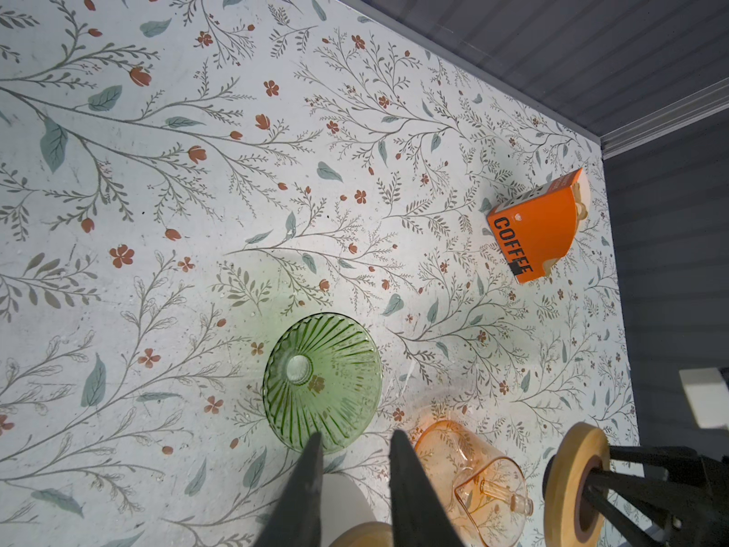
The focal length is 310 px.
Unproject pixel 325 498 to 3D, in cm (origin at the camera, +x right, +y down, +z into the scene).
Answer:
(-3.3, 17.6, 25.7)

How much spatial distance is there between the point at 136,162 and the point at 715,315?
910 mm

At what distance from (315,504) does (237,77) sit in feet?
1.160

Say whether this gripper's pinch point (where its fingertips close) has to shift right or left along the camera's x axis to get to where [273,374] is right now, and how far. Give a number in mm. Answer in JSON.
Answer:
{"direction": "left", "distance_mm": 65}

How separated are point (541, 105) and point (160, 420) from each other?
0.734 meters

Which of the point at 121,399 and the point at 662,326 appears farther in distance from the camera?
the point at 662,326

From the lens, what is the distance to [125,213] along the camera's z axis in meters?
0.246

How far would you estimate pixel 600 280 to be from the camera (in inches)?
23.98

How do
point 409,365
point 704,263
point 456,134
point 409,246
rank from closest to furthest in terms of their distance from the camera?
point 409,365 → point 409,246 → point 456,134 → point 704,263

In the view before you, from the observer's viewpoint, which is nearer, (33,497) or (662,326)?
(33,497)

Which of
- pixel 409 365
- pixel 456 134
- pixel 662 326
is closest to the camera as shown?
pixel 409 365

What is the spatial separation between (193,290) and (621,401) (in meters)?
0.730

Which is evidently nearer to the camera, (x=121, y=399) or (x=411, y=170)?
(x=121, y=399)

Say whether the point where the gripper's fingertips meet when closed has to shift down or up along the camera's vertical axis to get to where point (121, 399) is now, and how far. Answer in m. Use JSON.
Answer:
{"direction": "down", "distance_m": 0.039}

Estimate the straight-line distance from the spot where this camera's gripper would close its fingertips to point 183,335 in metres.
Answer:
0.219

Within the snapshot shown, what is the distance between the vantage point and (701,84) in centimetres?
59.1

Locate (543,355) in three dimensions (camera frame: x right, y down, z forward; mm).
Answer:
(280, 120, 490)

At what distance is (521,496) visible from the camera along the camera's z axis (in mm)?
327

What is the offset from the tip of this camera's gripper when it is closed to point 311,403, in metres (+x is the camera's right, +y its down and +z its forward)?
(-0.045, 0.058, 0.181)

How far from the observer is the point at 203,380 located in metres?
0.257

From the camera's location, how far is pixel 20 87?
223mm

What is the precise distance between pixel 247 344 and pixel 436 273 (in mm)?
244

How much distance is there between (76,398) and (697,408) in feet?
1.424

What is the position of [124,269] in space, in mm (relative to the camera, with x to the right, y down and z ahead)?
(-193, -3, 240)

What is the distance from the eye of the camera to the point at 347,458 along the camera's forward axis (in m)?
0.311

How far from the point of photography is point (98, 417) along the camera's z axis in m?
0.220

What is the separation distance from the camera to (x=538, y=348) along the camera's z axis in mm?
486
